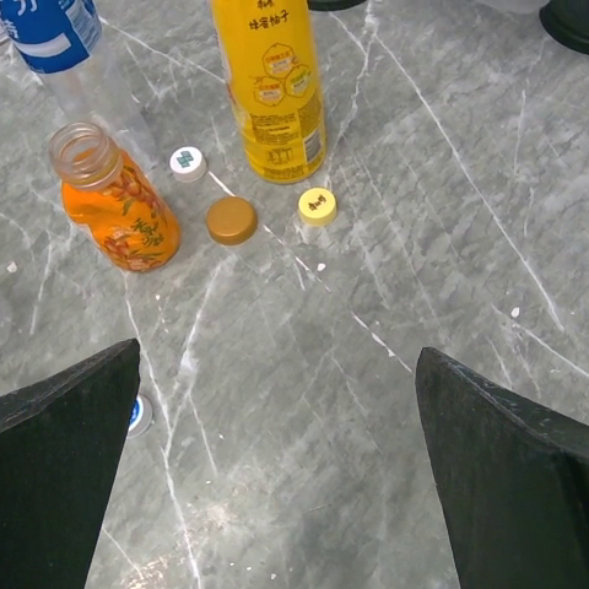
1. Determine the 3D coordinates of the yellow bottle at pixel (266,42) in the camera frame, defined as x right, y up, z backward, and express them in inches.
(-0.7, 6.0, -11.3)
